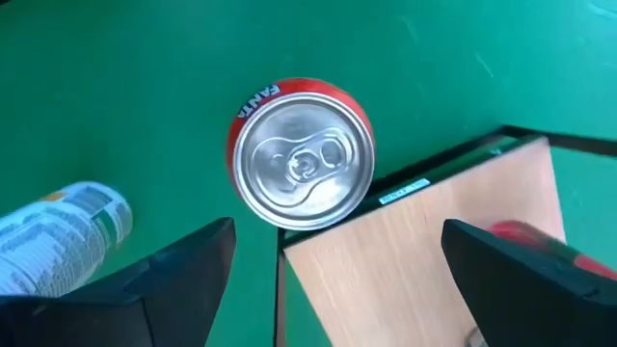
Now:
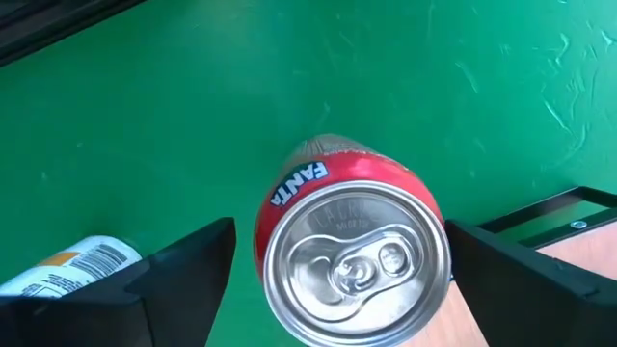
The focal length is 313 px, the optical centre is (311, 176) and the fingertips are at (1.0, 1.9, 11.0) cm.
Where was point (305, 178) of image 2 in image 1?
[263, 96]
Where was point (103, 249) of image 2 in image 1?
[90, 190]
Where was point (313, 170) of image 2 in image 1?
[269, 90]
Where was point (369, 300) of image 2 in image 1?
[315, 187]
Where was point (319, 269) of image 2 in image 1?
[276, 164]
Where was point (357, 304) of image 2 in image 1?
[306, 190]
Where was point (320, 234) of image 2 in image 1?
[276, 136]
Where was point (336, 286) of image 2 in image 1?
[290, 176]
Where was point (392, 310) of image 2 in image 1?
[333, 196]
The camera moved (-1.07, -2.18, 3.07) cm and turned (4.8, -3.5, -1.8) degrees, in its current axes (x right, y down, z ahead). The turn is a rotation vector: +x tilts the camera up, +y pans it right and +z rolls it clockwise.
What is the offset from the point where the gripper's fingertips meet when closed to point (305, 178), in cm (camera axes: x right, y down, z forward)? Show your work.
In image 1: (263, 96)
Lens distortion: small
With the camera's turn undone = (263, 96) rotated by (-4.8, 3.5, 1.8) degrees = (285, 123)
Shift in y = 123 - 178 = -55 px
Pixels from centre = 123 - 176 = -53 px
Depth = (focal length × move down - pixels from centre × move ahead) / shift = (313 × (-2.18) - (-53) × 3.07) / (-55) = (-682.34 - (-162.71)) / (-55) = -519.63 / (-55) = 9.4 cm
Right of the camera = (x - centre x) × depth / focal length = (305 - 311) × 9.4 / 313 = -0.2 cm
Down from the camera = (y - centre y) × depth / focal length = (178 - 176) × 9.4 / 313 = 0.1 cm
Offset = (right, down, depth) - fingertips = (-0.2, 0.1, 9.4) - (1.0, 1.9, 11.0) = (-1.2, -1.8, -1.6) cm
Is that point where the fingertips would close? no
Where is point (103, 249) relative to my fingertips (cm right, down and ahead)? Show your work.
In image 1: (90, 190)
Lens distortion: small
With the camera's turn undone = (90, 190) rotated by (-4.8, 3.5, 1.8) degrees = (116, 209)
Shift in y = 209 - 249 = -40 px
Pixels from centre = 209 - 176 = 33 px
Depth = (focal length × move down - pixels from centre × move ahead) / shift = (313 × (-2.18) - 33 × 3.07) / (-40) = (-682.34 - 101.31) / (-40) = -783.65 / (-40) = 19.6 cm
Right of the camera ≈ -13.2 cm
Down from the camera ≈ 4.6 cm
Offset = (right, down, depth) - fingertips = (-13.2, 4.6, 19.6) - (1.0, 1.9, 11.0) = (-14.2, 2.7, 8.6) cm
Is that point where the fingertips would close? no
